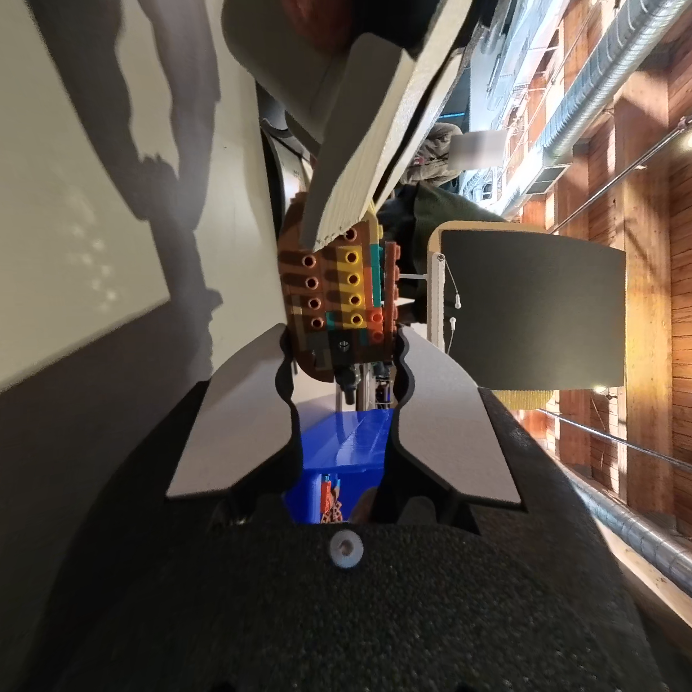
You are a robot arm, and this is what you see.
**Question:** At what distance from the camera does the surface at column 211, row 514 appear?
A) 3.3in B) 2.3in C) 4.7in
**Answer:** B)

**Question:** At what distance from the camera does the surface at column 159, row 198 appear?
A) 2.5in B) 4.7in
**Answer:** B)

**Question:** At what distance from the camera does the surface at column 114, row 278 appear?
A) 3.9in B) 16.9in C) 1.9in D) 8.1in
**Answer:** A)

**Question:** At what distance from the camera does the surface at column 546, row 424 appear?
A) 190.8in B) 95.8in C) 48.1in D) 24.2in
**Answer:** A)

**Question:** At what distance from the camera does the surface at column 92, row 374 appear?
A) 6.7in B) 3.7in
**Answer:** B)

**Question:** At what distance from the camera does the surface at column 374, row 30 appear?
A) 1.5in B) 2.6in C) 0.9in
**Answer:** B)

